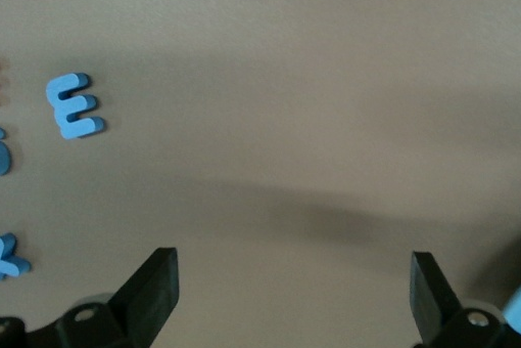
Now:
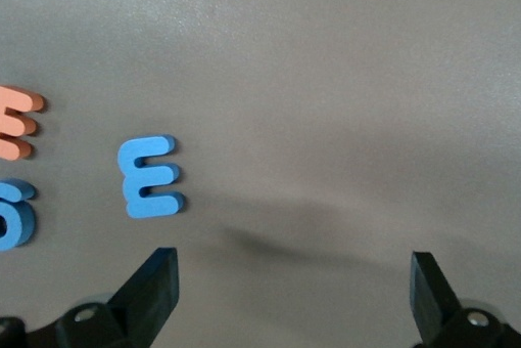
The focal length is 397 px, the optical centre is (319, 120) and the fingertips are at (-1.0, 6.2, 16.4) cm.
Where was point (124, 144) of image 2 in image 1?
[48, 84]
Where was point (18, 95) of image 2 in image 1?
out of view
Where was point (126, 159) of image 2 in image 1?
[52, 94]
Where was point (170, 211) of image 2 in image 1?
[90, 129]
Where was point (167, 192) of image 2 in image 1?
[87, 116]
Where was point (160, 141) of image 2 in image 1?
[72, 77]
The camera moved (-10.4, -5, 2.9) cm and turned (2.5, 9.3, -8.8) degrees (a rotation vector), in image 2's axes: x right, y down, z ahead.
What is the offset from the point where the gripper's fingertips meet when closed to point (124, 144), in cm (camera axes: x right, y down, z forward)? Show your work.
Same point in image 1: (48, 84)
Lens distortion: small
Without the rotation = (48, 84) rotated by (-2.5, -9.3, 8.8) degrees = (-48, 46)
Shift in x = -48 - 124 = -172 px
Pixels from centre = -48 - 319 = -367 px
Depth = (focal length * move right - pixels from centre * move ahead) / shift = (397 * (-10.4) - (-367) * 2.9) / (-172) = (-4128.8 - (-1064.3)) / (-172) = -3064.5 / (-172) = 17.8 cm
Right of the camera = (x - centre x) * depth / focal length = (124 - 319) * 17.8 / 397 = -8.7 cm
Down from the camera = (y - centre y) * depth / focal length = (144 - 120) * 17.8 / 397 = 1.1 cm
Offset = (right, down, depth) - fingertips = (-8.7, 1.1, 17.8) - (-1.0, 6.2, 16.4) = (-7.7, -5.1, 1.4) cm
Between the fingers? no
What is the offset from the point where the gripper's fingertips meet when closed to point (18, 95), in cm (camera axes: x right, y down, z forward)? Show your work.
Same point in image 1: out of view, so can't triangulate
Estimated depth ≈ 17.6 cm
Right of the camera ≈ -13.5 cm
Down from the camera ≈ -1.1 cm
Offset = (right, down, depth) - fingertips = (-13.5, -1.1, 17.6) - (-1.0, 6.2, 16.4) = (-12.5, -7.3, 1.2) cm
Between the fingers? no
